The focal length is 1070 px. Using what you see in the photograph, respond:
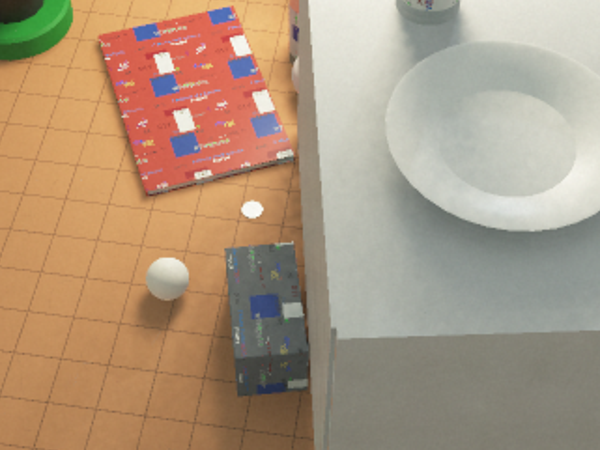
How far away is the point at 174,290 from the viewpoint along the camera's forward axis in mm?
1052

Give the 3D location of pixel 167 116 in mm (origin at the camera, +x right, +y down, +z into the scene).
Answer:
(-149, -122, 1206)

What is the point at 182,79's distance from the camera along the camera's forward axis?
4.066 feet

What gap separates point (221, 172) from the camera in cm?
116.1

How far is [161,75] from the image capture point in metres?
1.242

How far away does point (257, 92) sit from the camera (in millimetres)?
1229

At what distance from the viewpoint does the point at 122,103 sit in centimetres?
121.7

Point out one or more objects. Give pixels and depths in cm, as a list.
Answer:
- box [266,320]: 97.8 cm
- ball [167,279]: 104.7 cm
- book [193,101]: 121.9 cm

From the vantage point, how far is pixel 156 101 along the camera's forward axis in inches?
47.99

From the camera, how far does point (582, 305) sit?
690 mm

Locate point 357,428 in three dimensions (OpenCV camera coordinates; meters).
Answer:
(0.042, 0.149, 0.785)
